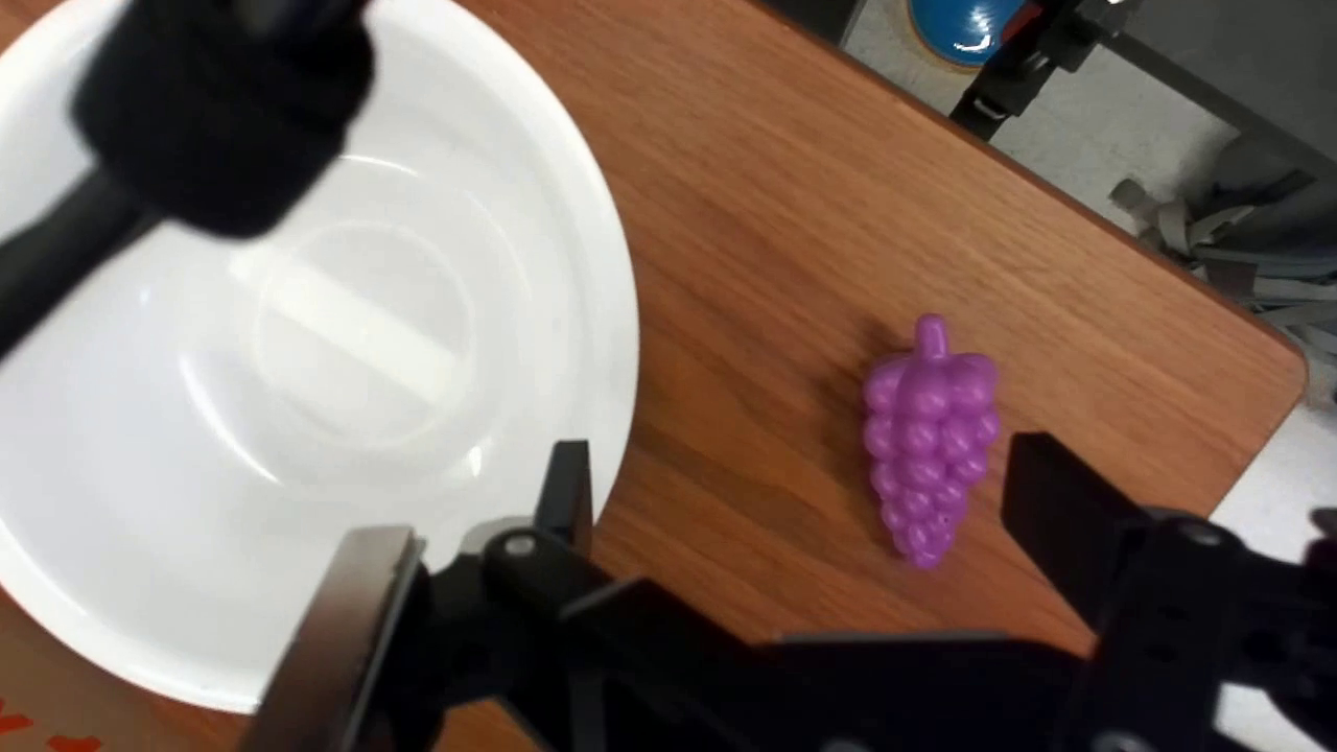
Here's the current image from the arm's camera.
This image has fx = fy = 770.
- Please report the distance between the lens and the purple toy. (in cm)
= 23.9
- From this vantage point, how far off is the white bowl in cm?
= 28.4
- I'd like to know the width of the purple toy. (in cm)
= 3.9
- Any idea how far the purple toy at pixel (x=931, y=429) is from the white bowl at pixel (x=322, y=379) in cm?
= 21.5
